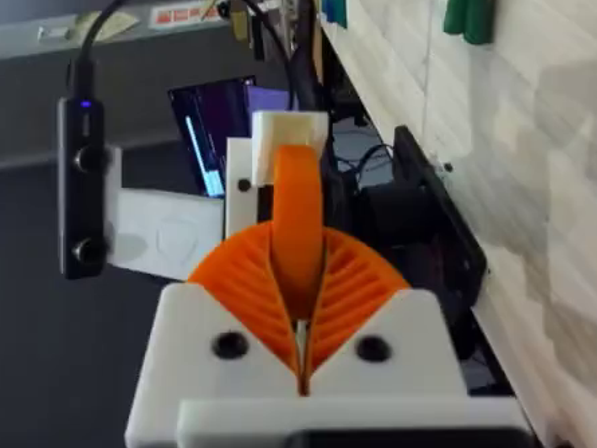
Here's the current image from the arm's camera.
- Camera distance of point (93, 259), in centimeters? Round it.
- I'd estimate 35 centimeters.
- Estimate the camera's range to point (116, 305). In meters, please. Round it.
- Depth: 3.10 meters.
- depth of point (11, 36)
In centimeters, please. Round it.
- About 346 centimeters from the camera.
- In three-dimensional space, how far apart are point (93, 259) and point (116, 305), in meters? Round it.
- They're about 2.97 meters apart.
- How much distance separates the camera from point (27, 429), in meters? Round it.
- It's roughly 2.68 meters from the lens.
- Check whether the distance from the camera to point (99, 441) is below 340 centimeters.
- yes
